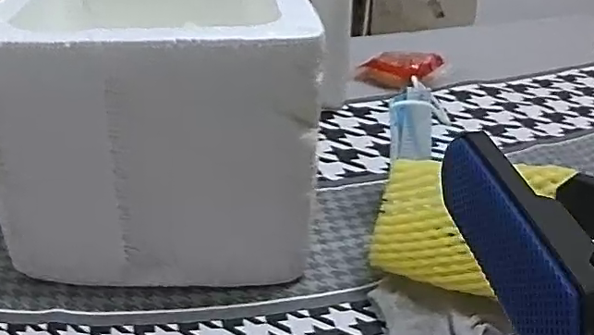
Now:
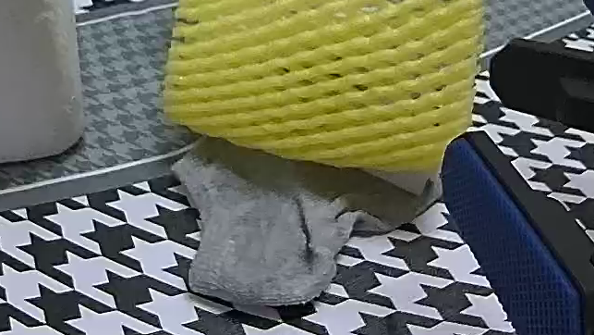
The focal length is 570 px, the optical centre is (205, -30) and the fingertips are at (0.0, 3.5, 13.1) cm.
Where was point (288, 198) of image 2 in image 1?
[443, 315]
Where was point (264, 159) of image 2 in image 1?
[430, 289]
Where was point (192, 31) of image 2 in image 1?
[392, 208]
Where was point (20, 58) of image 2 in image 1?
[281, 220]
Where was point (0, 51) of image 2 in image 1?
[273, 213]
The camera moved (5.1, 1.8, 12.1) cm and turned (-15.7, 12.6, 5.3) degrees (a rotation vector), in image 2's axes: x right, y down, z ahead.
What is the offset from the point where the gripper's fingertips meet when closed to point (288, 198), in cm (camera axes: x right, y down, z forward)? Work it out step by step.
Same point in image 1: (443, 315)
Lens distortion: too large to triangulate
Estimated depth ~ 19.2 cm
Right of the camera ~ 3.0 cm
Down from the camera ~ 8.1 cm
From the fingertips = (right, down, depth) - fingertips = (3.0, 8.1, 19.2) - (0.0, 3.5, 13.1) = (3.0, 4.6, 6.1) cm
Between the fingers? no
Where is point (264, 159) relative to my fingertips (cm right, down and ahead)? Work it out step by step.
Same point in image 1: (430, 289)
Lens distortion: too large to triangulate
Estimated depth ~ 20.6 cm
Right of the camera ~ 2.2 cm
Down from the camera ~ 7.1 cm
From the fingertips = (right, down, depth) - fingertips = (2.2, 7.1, 20.6) - (0.0, 3.5, 13.1) = (2.2, 3.6, 7.5) cm
Between the fingers? no
